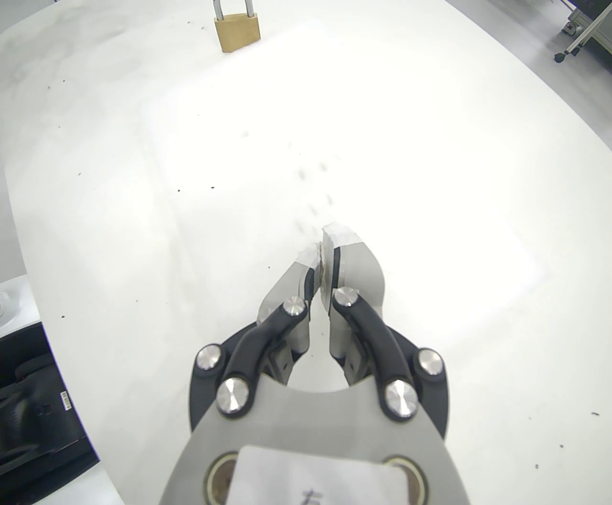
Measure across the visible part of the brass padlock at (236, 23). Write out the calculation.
True size ≈ 4.5 cm
Edges: (215, 27), (258, 20)
Size in the image = √((258 - 215)² + (27 - 20)²) = 44 px
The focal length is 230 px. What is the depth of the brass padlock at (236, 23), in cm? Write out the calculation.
Depth = focal length × true size / size in the image = 230 × 4.5 / 44 = 23.5 cm
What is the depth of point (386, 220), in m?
0.188
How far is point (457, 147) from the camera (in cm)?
22.0
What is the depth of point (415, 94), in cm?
24.0
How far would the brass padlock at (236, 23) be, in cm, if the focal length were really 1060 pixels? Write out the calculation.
Depth = focal length × true size / size in the image = 1060 × 4.5 / 44 = 108.4 cm
